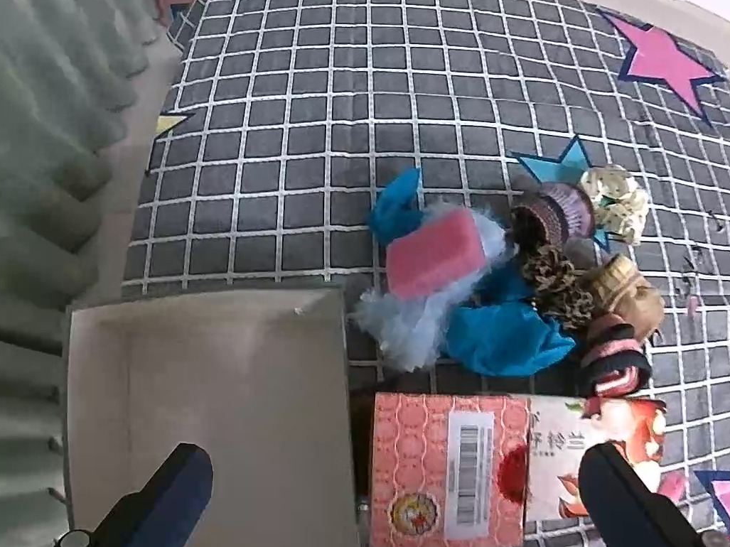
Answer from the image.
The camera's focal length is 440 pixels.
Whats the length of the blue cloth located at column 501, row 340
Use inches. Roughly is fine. Looks like 4 inches.
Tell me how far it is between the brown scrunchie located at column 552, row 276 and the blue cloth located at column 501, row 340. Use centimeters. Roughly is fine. Looks like 6 centimeters.
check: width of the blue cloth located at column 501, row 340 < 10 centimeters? yes
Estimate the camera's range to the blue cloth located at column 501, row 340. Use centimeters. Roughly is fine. About 30 centimeters from the camera.
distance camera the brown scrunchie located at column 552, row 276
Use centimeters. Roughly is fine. 29 centimeters.
